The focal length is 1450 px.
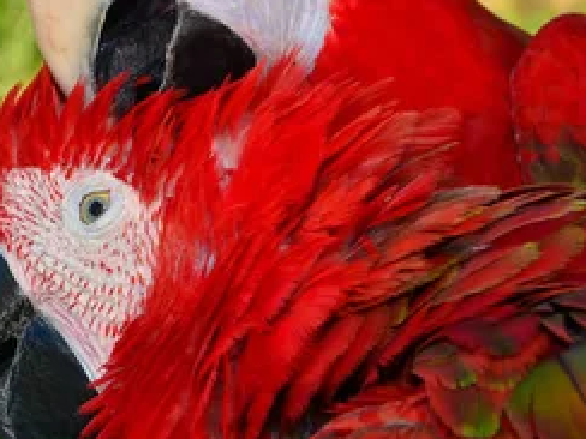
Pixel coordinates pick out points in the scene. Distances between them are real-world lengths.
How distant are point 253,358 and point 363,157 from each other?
137mm

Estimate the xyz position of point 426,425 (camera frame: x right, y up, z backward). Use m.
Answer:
(0.06, -0.10, -0.73)

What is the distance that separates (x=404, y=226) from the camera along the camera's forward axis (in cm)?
82

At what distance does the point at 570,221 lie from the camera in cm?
82

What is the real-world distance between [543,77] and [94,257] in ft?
1.35

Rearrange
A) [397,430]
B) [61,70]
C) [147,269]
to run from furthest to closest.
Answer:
[61,70] → [147,269] → [397,430]

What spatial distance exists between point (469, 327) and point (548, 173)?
0.34m

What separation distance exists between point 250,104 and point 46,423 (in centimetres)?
24

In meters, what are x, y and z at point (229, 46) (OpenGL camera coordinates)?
(-0.05, 0.13, -1.07)

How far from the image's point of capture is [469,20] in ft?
3.78

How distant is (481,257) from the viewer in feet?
2.63

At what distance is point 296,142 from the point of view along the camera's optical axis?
2.78 feet

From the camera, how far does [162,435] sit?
840mm

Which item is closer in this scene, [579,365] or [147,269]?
[579,365]

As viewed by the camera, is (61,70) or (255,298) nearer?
(255,298)

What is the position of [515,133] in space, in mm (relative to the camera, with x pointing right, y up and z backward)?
(166, 65, -1118)

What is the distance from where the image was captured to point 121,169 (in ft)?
2.87

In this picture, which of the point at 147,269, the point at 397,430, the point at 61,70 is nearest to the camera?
the point at 397,430

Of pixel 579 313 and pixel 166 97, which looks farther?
pixel 166 97

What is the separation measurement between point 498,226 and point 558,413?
133 mm

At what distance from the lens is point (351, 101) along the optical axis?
90cm

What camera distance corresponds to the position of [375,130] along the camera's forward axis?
0.87 metres

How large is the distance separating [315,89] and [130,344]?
7.5 inches
